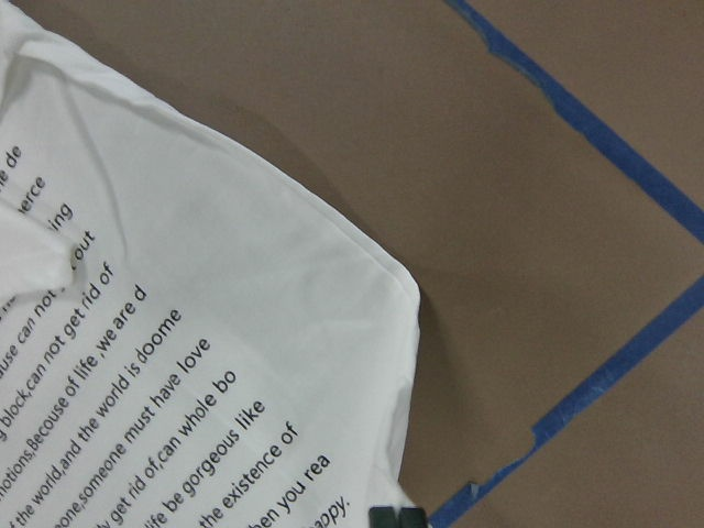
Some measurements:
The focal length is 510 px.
Input: How far back from the lens is pixel column 592, row 169 in cm? A rough figure will do. Write numbers in words.
Output: twenty-three centimetres
Input: Which of pixel column 86, row 477 and pixel column 572, row 177 is at the front, depth-wise?
Output: pixel column 572, row 177
Input: pixel column 626, row 490 further than 10 centimetres from cam
Reply YES or NO.
Output: YES
Input: the depth at pixel column 118, row 127 in cm? A rough figure will do. Write numbers in words.
Output: twenty-eight centimetres
